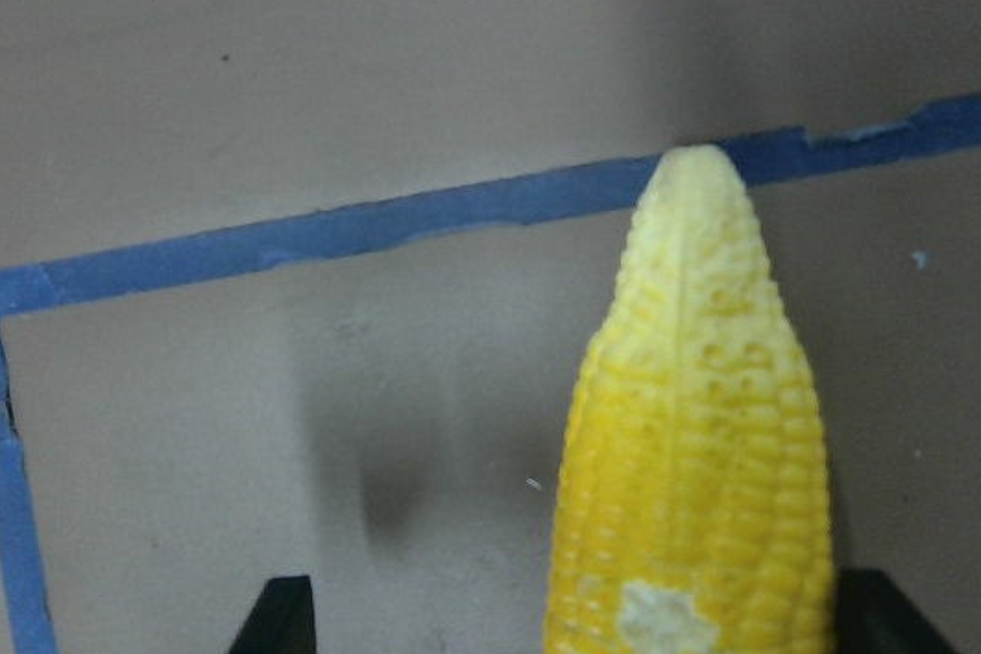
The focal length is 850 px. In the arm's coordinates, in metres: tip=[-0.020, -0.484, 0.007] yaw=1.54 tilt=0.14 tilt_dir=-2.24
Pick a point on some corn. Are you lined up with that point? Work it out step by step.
Corn: at (701, 508)
Where the gripper would land: (568, 594)
Gap right in the picture ≈ 0.021 m
Gap up in the picture ≈ 0.025 m
Picture right, in the arm's axes = (cos(yaw), sin(yaw)) = (cos(1.54), sin(1.54)) = (0.031, 1.000)
Picture up, in the arm's axes = (-sin(yaw), cos(yaw)) = (-1.000, 0.031)
Move = gap right × picture right + gap up × picture up = 0.021 × (0.031, 1.000) + 0.025 × (-1.000, 0.031) = (-0.024, 0.022) m
Goal = tip + move = (-0.020, -0.484) + (-0.024, 0.022) = (-0.044, -0.462) m
Length of the move = √((-0.024)² + 0.022²) = 0.033 m
Lined up (within 0.02 m)? 0.033 ≥ 0.02, so no
